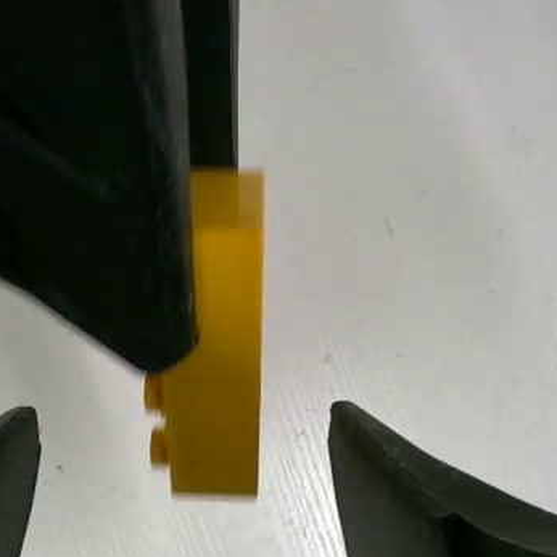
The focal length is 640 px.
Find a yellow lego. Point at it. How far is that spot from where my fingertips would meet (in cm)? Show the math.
Where the fingertips would meet: at (183, 418), depth ≈ 14.9 cm
Yellow lego: at (205, 400), depth ≈ 12.3 cm
Forward = object depth - fingertip depth = 12.3 - 14.9 = -2.6 cm
Right of the fingertips ≈ 0.5 cm
Down from the fingertips ≈ -0.7 cm
Distance = √(forward² + right² + down²) = √((-2.6)² + 0.5² + (-0.7)²) = 2.7 cm
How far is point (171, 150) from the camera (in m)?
0.09
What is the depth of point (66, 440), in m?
0.32
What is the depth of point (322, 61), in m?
0.36
